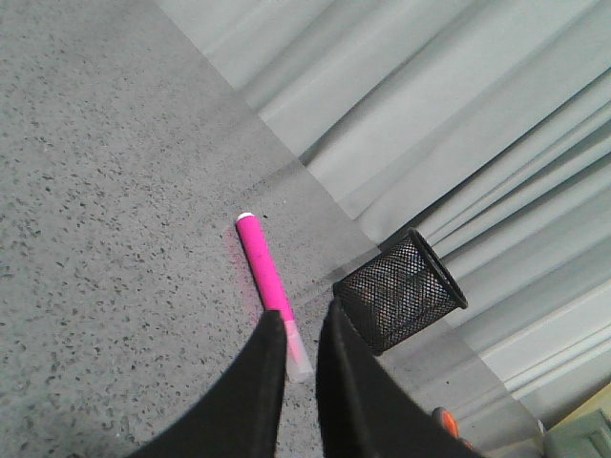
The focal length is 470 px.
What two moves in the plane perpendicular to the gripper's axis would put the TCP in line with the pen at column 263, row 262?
2.7 centimeters left and 7.6 centimeters down
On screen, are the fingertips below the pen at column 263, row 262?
yes
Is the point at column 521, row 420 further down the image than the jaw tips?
yes
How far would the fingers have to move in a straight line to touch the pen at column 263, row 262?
about 21.0 centimeters
